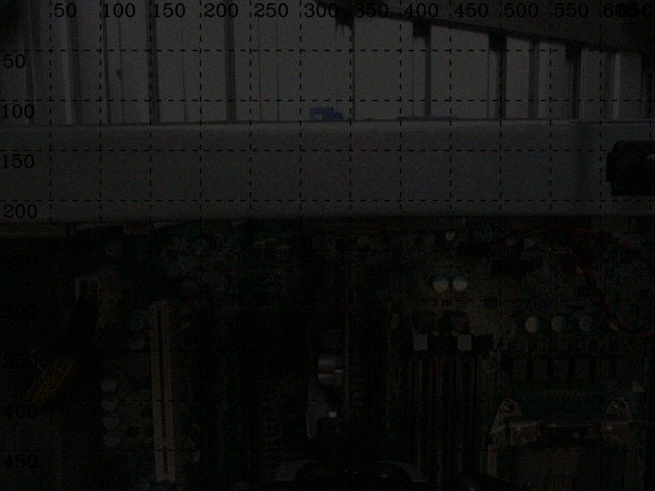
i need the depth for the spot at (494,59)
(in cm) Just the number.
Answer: 25.7
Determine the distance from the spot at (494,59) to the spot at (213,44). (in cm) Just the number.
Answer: 14.4
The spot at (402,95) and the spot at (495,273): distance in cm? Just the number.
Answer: 10.0
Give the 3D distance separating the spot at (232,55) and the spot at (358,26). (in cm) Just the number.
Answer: 6.5
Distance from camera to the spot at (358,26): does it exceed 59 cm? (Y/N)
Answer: N
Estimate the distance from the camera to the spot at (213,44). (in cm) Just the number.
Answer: 24.2
